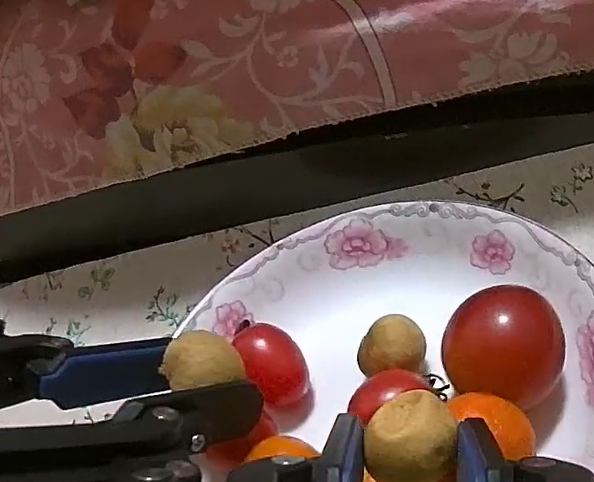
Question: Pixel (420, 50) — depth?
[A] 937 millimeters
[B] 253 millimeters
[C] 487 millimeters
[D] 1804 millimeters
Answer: [B]

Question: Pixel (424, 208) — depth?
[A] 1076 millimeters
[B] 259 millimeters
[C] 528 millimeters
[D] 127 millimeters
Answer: [B]

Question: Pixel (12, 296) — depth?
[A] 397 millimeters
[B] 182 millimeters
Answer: [A]

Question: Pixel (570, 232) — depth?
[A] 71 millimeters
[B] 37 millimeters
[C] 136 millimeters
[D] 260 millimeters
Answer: [D]

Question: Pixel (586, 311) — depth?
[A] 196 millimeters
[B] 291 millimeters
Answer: [A]

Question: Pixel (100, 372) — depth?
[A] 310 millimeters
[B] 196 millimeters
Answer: [B]

